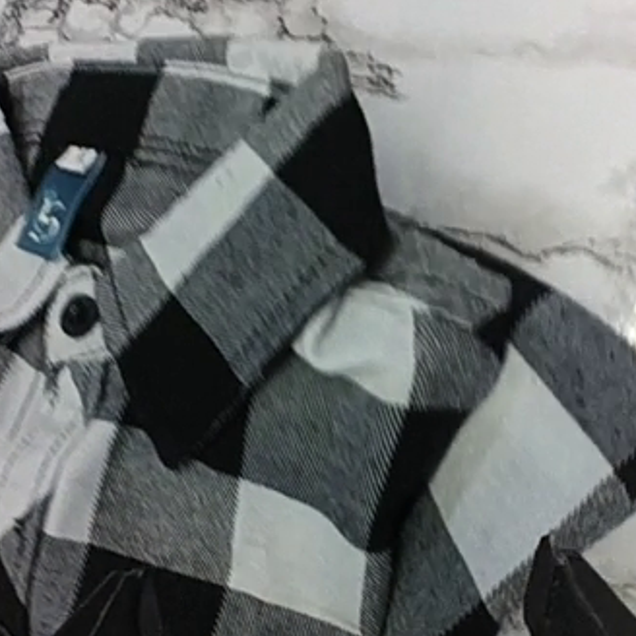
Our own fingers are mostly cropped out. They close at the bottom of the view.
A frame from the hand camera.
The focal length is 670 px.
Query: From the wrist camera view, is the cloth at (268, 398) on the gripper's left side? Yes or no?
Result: yes
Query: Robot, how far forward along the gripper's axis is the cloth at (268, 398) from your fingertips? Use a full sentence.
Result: The remaining forward travel before the fingers are even with the cloth at (268, 398) is 5.9 centimetres.
